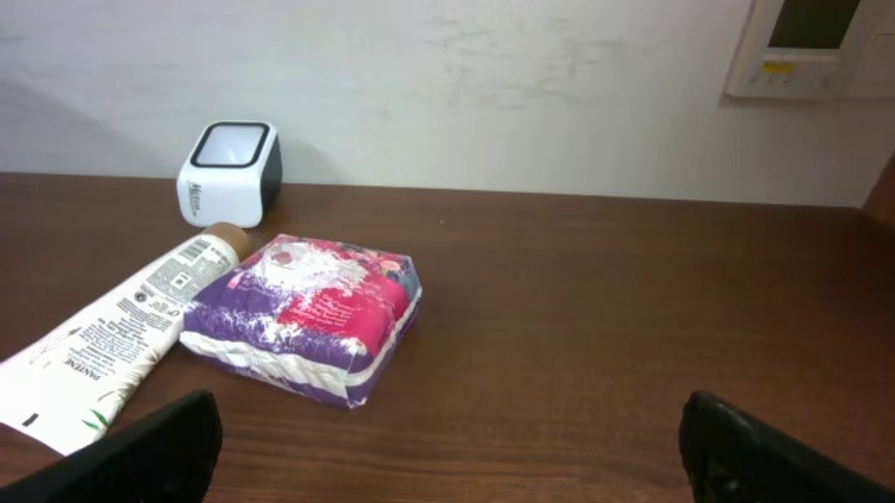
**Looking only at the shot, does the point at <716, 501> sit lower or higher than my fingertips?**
In the shot, the point at <716, 501> appears lower than the fingertips.

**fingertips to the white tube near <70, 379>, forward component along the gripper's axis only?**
Approximately 5.5 in.

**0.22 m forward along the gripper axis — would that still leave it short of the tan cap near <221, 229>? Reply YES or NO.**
YES

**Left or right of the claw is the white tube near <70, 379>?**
The white tube near <70, 379>? left.

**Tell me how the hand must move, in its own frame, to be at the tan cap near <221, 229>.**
Using the gripper's own axes, the move from the fingertips to the tan cap near <221, 229> is 7.9 in left, 3.1 in down and 11.9 in forward.

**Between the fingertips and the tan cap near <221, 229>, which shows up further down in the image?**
The fingertips are further down in the image.

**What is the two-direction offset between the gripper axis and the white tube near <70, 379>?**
It's 8.9 in left and 4.4 in down in the gripper's frame.

